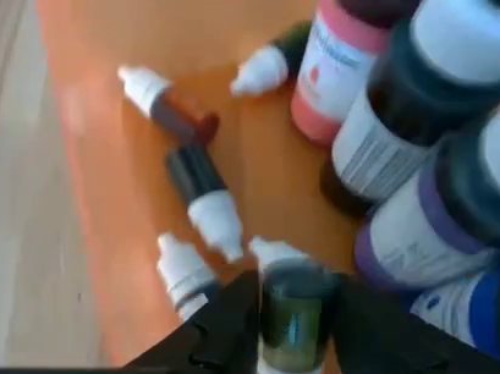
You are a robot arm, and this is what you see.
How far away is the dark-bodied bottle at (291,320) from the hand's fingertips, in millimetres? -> 17 millimetres.
